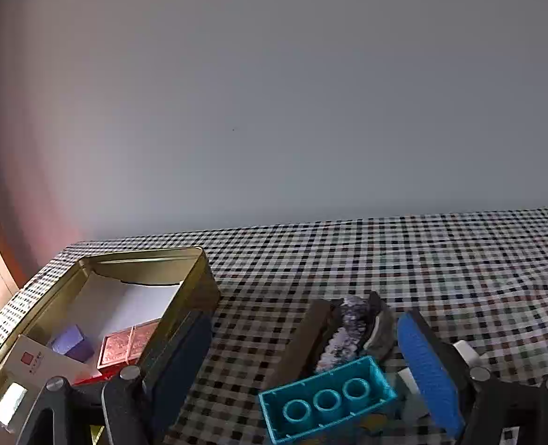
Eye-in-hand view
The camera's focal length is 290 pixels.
**Let me know the depth of the checked worktop seen at (x=511, y=280).**
approximately 19.3 centimetres

**Let me know the depth of the gold tin seen at (x=202, y=283).**
approximately 24.3 centimetres

**Let me know the depth of the teal brick seen at (x=328, y=404).**
approximately 11.7 centimetres

**Let me know the depth of the surface at (x=396, y=15).**
approximately 25.5 centimetres

**Let me know the depth of the surface at (x=241, y=118).**
approximately 36.1 centimetres

